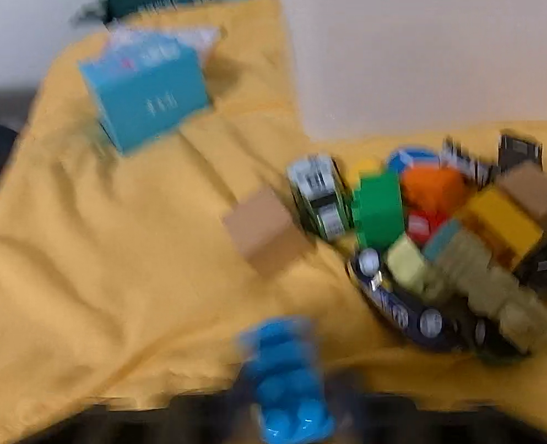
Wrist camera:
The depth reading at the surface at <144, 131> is 29.4 cm.
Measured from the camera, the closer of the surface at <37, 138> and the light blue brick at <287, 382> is the light blue brick at <287, 382>.
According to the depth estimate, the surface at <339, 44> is 21.4 cm from the camera.
